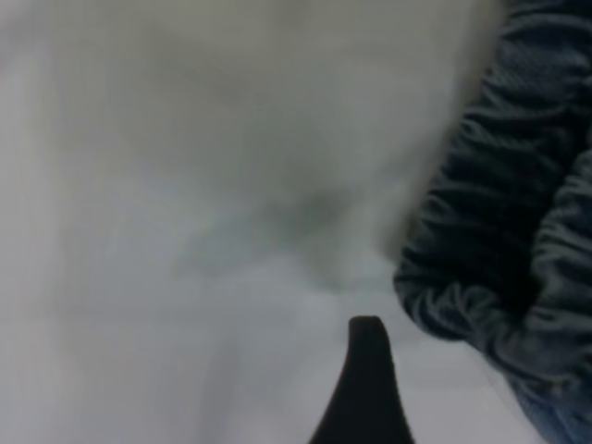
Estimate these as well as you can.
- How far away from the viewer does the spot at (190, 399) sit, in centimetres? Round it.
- 16 centimetres
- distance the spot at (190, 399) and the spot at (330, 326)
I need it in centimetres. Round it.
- 4 centimetres
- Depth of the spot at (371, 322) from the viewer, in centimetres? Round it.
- 12 centimetres
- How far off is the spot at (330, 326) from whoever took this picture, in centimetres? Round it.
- 15 centimetres
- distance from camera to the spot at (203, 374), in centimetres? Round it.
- 15 centimetres
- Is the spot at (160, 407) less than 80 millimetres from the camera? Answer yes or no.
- No
